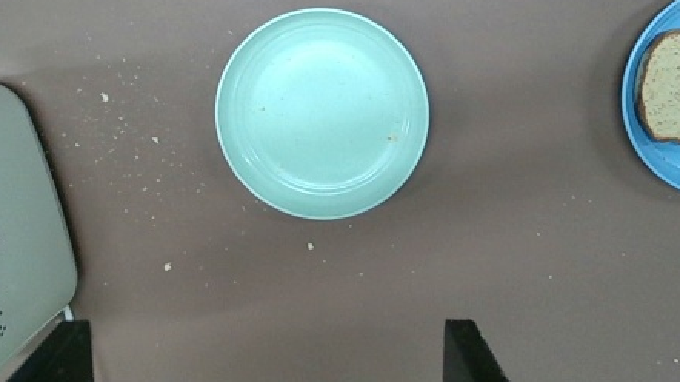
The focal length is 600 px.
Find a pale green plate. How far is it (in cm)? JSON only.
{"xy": [322, 111], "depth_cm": 56.4}
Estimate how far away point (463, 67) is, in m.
0.550
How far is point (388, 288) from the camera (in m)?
0.593
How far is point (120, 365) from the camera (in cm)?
63.5
